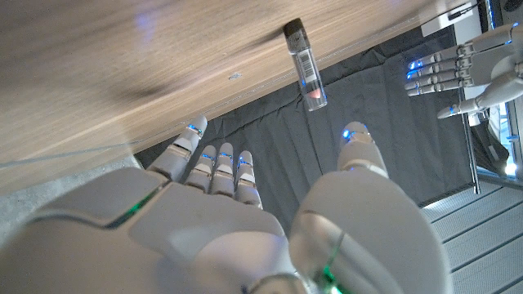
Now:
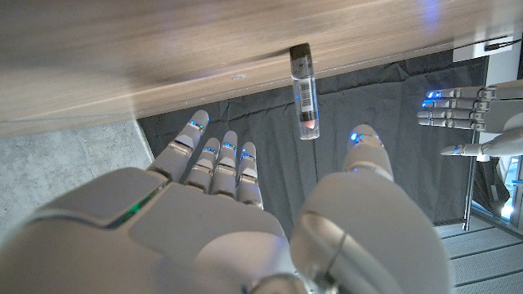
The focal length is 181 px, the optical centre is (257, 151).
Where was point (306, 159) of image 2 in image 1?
[307, 158]
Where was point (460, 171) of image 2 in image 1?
[457, 136]
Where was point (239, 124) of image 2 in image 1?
[235, 137]
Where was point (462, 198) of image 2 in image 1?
[466, 162]
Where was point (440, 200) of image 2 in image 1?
[445, 169]
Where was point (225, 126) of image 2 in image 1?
[223, 141]
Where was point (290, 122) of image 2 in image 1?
[285, 126]
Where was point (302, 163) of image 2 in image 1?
[305, 163]
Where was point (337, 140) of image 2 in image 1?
[334, 133]
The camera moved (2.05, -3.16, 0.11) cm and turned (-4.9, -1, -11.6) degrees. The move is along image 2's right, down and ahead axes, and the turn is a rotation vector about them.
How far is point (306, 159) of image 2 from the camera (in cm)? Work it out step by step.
Match in image 1: (307, 158)
Lens distortion: small
Without the rotation = (307, 158) rotated by (4.9, 1, 11.6) degrees = (309, 153)
Parallax in y = 153 - 159 = -6 px, too small to triangulate
Estimated depth: about 90.6 cm
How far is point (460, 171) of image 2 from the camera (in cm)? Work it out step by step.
Match in image 1: (457, 136)
Lens distortion: small
Without the rotation = (457, 136) rotated by (4.9, 1, 11.6) degrees = (465, 162)
Parallax in y = 162 - 171 = -9 px, too small to triangulate
Estimated depth: about 91.7 cm
